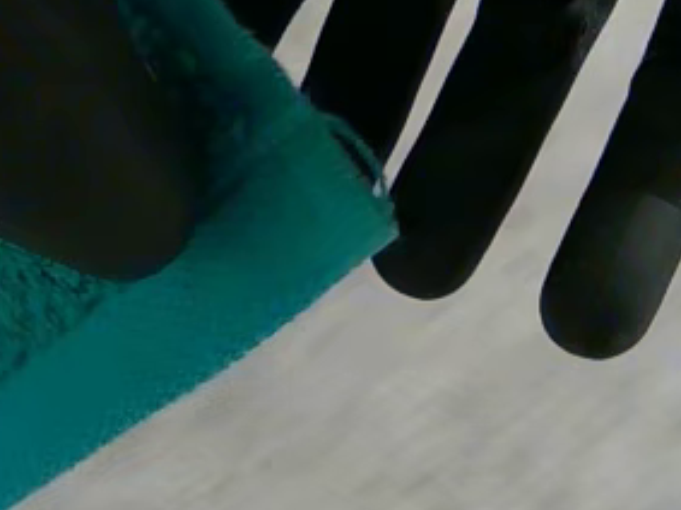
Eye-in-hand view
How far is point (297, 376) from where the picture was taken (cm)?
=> Approximately 41.5 cm.
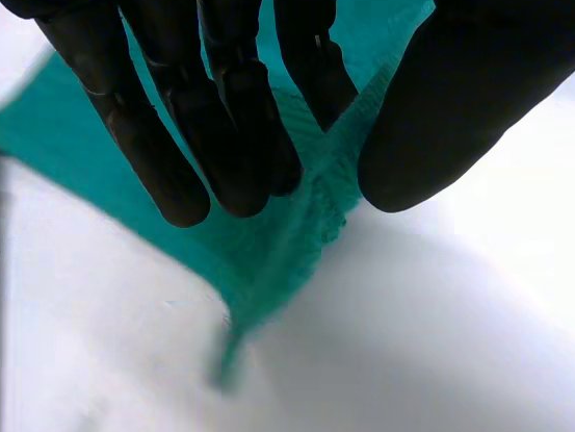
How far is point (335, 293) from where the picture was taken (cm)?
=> Approximately 21.6 cm.
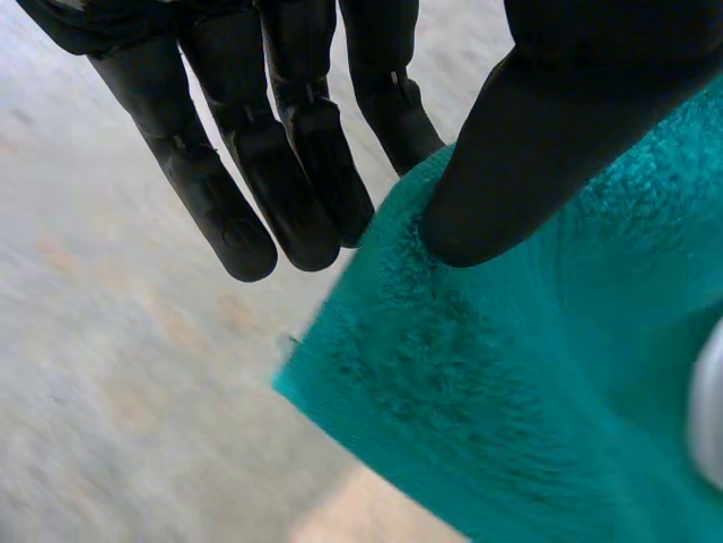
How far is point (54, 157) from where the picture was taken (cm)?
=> Approximately 49.1 cm.
